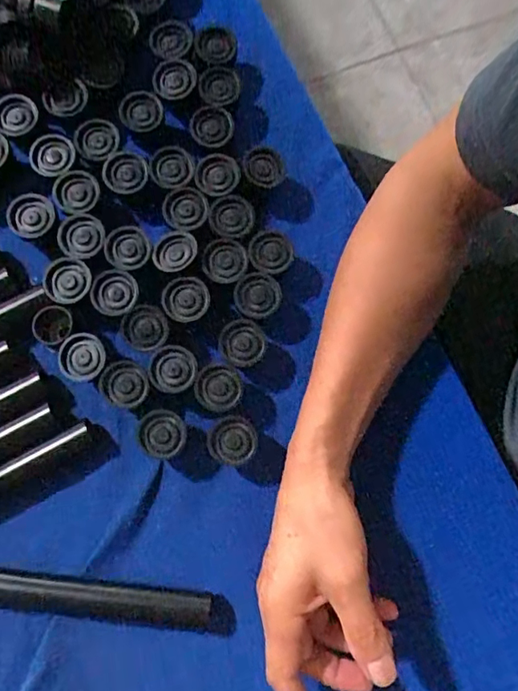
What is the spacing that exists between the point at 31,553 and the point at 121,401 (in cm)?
12.7

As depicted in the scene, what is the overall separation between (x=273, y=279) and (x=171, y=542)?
8.22 inches

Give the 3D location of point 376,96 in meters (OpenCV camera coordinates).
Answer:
(0.281, -0.595, 1.247)

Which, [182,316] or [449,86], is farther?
[449,86]

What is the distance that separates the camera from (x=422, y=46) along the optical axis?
4.207 ft

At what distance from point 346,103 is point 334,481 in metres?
1.126

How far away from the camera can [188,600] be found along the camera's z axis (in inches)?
14.48

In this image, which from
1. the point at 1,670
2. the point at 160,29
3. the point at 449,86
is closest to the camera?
the point at 1,670

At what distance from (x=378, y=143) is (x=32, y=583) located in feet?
3.833

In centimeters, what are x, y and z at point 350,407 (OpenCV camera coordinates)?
(6.2, 4.2, 35.3)

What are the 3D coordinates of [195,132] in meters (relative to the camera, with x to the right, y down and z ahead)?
(-0.050, -0.167, 0.410)

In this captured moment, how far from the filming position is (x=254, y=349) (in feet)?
1.271

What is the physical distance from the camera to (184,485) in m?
0.390

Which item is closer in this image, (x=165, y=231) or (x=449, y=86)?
(x=165, y=231)

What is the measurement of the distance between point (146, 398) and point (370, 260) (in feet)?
0.625

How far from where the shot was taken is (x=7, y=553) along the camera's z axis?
37.4 cm

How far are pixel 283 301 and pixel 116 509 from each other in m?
0.199

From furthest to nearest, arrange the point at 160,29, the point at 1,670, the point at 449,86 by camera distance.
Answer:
1. the point at 449,86
2. the point at 160,29
3. the point at 1,670

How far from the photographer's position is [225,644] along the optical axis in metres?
0.374

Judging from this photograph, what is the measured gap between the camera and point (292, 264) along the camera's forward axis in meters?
0.400

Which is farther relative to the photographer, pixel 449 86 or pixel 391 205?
pixel 449 86

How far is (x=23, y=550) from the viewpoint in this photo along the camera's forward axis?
1.235 feet

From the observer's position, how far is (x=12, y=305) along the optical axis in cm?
38.8
